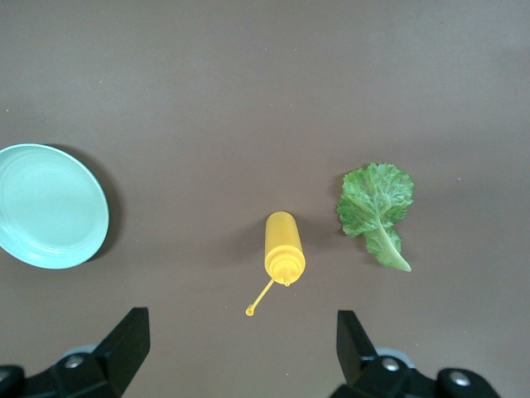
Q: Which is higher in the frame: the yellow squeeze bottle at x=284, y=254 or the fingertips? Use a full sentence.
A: The yellow squeeze bottle at x=284, y=254 is higher in the frame.
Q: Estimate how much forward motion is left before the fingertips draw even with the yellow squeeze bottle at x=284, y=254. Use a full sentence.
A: The fingertips would draw level with the yellow squeeze bottle at x=284, y=254 after a forward move of 20.0 centimeters.
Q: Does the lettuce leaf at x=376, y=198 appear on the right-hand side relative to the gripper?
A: yes
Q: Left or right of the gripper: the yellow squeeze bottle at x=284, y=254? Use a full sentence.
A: Aligning the TCP with the yellow squeeze bottle at x=284, y=254 requires a shift to the right.
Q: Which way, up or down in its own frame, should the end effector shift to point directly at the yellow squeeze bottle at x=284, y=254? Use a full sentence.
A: For pointing at the yellow squeeze bottle at x=284, y=254, the required vertical shift in the tool frame is down.
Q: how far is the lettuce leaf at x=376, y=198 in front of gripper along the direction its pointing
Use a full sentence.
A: Along the gripper's pointing direction, the lettuce leaf at x=376, y=198 lies ahead of the fingertips by 31.6 centimeters.
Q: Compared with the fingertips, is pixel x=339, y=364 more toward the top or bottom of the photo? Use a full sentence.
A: Pixel x=339, y=364 is nearer the bottom of the photo than the fingertips.
